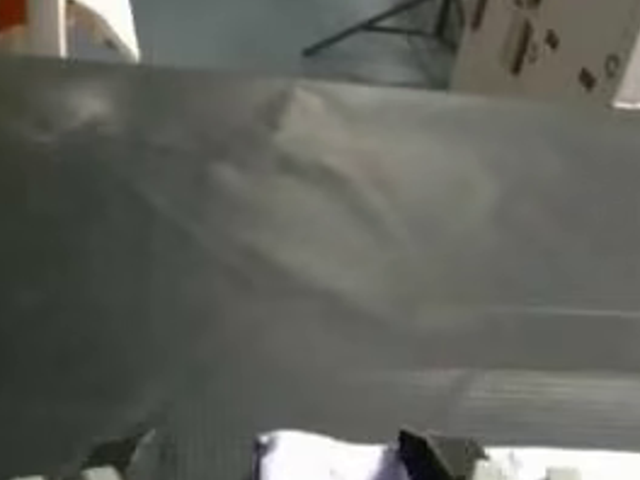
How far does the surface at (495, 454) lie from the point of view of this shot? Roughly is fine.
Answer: 0.24m or so.
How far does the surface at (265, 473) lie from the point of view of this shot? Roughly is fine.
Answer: 0.21m or so.
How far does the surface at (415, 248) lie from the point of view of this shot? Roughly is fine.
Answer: 0.31m or so.
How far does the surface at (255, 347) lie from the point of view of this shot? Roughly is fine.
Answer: 0.26m or so.
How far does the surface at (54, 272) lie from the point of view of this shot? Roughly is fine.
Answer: 0.27m or so.
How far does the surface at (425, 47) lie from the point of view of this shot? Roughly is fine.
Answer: 2.39m or so.
